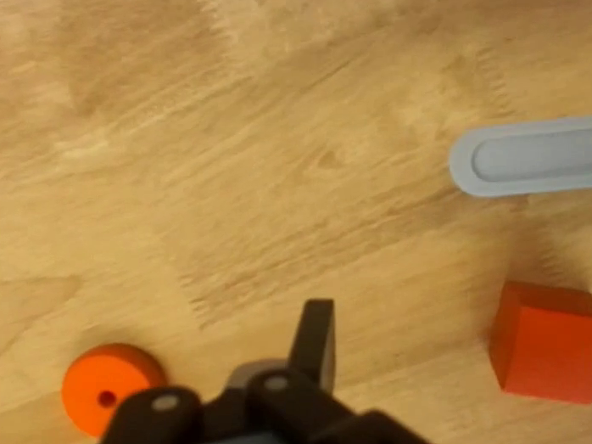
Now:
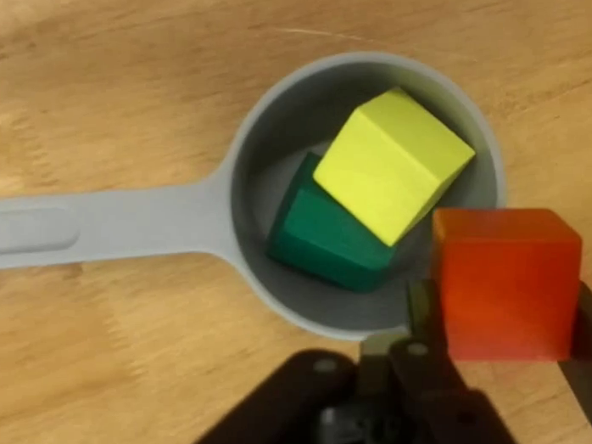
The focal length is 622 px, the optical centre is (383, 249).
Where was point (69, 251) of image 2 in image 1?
out of view
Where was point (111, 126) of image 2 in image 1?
[570, 52]
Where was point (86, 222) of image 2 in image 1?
out of view
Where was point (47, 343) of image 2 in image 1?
[488, 276]
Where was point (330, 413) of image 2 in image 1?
on the gripper
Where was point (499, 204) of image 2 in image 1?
out of view
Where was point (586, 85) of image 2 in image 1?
out of view
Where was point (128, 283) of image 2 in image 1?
[569, 217]
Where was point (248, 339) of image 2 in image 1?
out of view
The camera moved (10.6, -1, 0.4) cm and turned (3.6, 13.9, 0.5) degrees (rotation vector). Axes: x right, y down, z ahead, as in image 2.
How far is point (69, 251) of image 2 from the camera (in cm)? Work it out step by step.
Same point in image 1: out of view, so can't triangulate
Depth ≈ 17.0 cm
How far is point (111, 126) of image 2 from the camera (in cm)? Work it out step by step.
Same point in image 1: (570, 52)
Lens distortion: small
Corrected for the turn = (570, 52) rotated by (-3.6, -13.9, -0.5) degrees = (411, 100)
Shift in x = 411 − 111 = 300 px
Pixels from centre = 411 − 383 = 28 px
Depth = (focal length × move right − pixels from centre × move ahead) ÷ shift = (622 × 10.6 − 28 × 0.4) ÷ 300 = (6593.2 − 11.2) ÷ 300 = 6582 ÷ 300 = 21.9 cm
